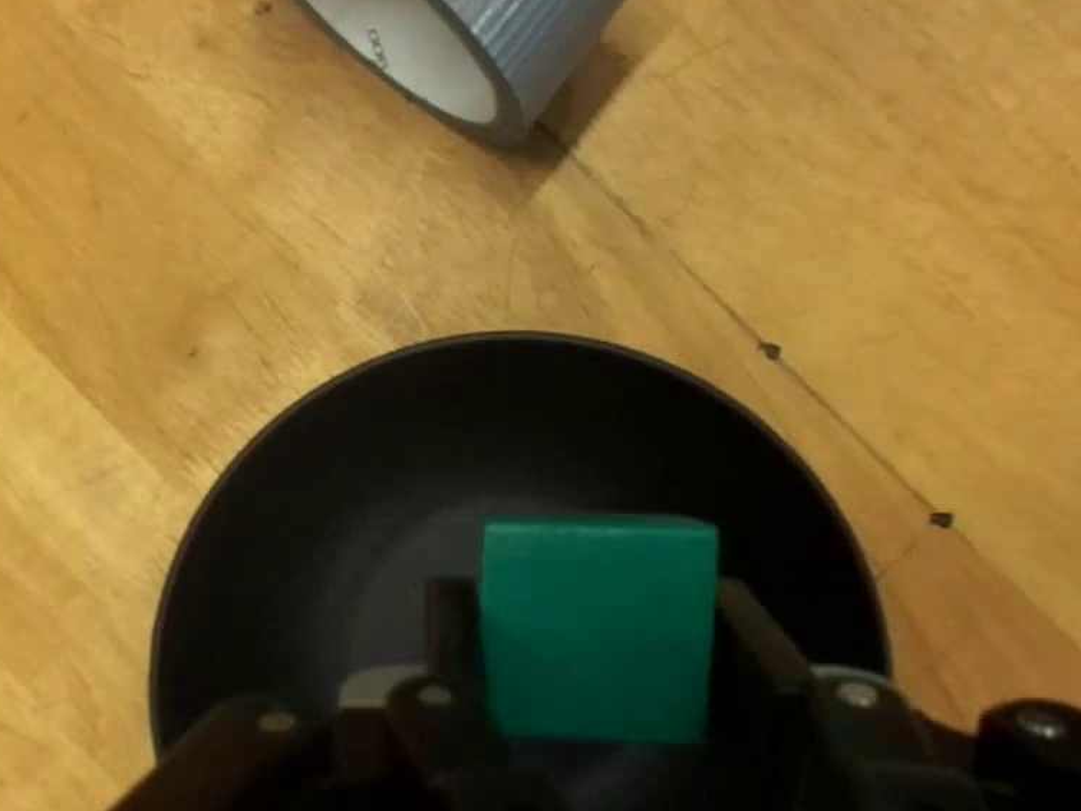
Moving the green block at (600, 583) so it sits at the black bowl at (491, 425): farther from the camera, or closer to the camera? Answer in JSON. Answer: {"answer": "farther"}
On screen, must the green block at (600, 583) move down or up to reach the black bowl at (491, 425)? Answer in JSON. Answer: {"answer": "up"}
Based on the photo, is the green block at (600, 583) narrow enough to grip with fingers that open to 13 mm? Answer in JSON. Answer: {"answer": false}
